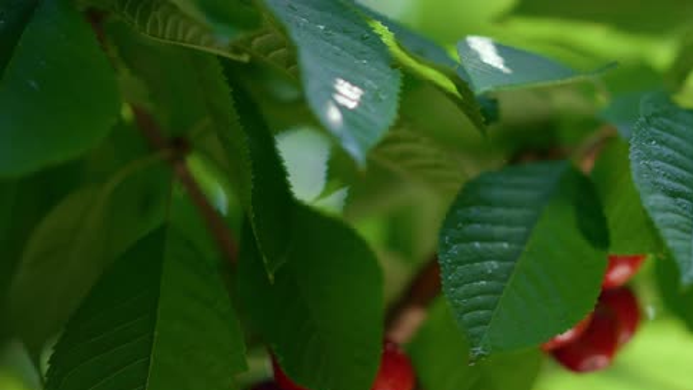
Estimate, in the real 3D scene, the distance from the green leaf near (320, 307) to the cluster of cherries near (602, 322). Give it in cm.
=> roughly 11.7 cm
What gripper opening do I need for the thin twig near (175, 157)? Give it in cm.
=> Maybe 0.7 cm.
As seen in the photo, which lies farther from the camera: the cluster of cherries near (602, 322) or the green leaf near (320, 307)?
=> the cluster of cherries
